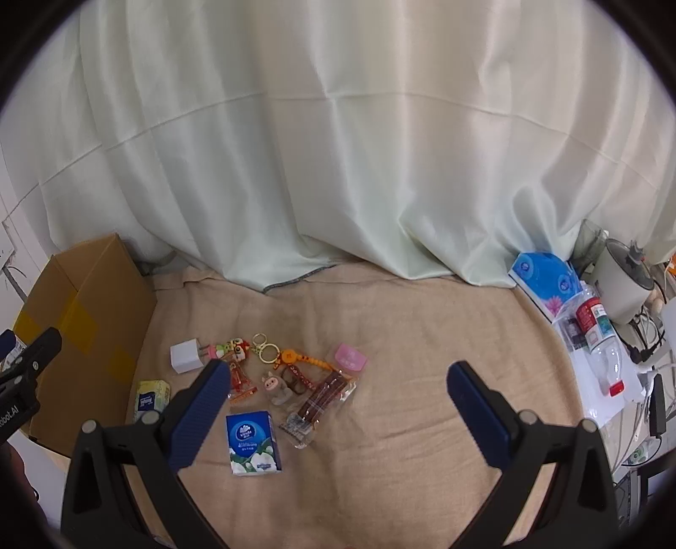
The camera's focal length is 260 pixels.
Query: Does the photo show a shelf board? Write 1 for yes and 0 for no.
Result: 0
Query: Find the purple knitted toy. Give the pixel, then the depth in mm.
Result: I'd need a view that shows the purple knitted toy, and this one doesn't.
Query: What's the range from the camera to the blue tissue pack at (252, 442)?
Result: Measured from the camera, the blue tissue pack at (252, 442) is 236 millimeters away.
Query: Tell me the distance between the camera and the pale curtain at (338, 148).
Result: The pale curtain at (338, 148) has a depth from the camera of 245 millimeters.
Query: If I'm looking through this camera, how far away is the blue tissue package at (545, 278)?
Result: Seen from the camera, the blue tissue package at (545, 278) lies at a depth of 332 millimeters.
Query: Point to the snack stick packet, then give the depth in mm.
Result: (321, 399), 283 millimeters
